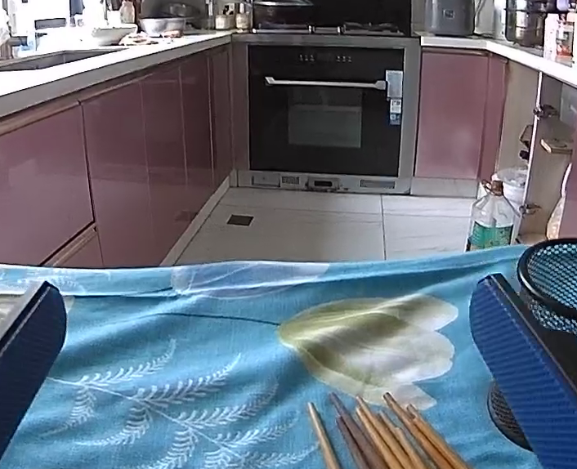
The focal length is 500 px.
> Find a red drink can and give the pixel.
No red drink can visible
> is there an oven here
Yes
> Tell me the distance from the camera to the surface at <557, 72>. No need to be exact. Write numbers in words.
One hundred twenty-nine centimetres
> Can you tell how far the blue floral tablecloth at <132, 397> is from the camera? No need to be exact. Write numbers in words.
Twenty-nine centimetres
